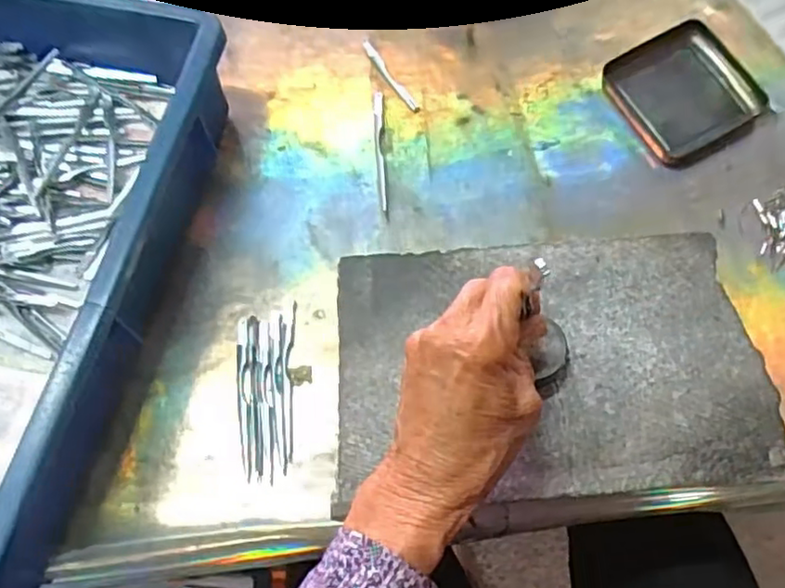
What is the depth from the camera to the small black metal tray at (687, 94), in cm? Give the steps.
Edge pixels: (646, 40), (724, 146)
Physical size across the view ≈ 10.1 cm
Apparent size = √((724 − 646)² + (146 − 40)²) = 132 px
Focal length ≈ 630 px
Distance from the camera = focal length × physical size ÷ apparent size = 630 × 10.1 ÷ 132 = 48.2 cm
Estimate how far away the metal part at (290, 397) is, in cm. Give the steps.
Edge pixels: (291, 302), (287, 470)
Physical size across the view ≈ 10.9 cm
Apparent size = √((291 − 287)² + (470 − 302)²) = 168 px
Distance from the camera = focal length × physical size ÷ apparent size = 630 × 10.9 ÷ 168 = 40.9 cm
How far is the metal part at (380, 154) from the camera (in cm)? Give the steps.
Edge pixels: (378, 91), (382, 215)
Physical size across the view ≈ 9.2 cm
Apparent size = √((382 − 378)² + (215 − 91)²) = 124 px
Distance from the camera = focal length × physical size ÷ apparent size = 630 × 9.2 ÷ 124 = 46.7 cm
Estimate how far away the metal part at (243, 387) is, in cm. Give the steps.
Edge pixels: (249, 315), (246, 480)
Physical size across the view ≈ 10.5 cm
Apparent size = √((249 − 246)² + (480 − 315)²) = 165 px
Distance from the camera = focal length × physical size ÷ apparent size = 630 × 10.5 ÷ 165 = 40.1 cm
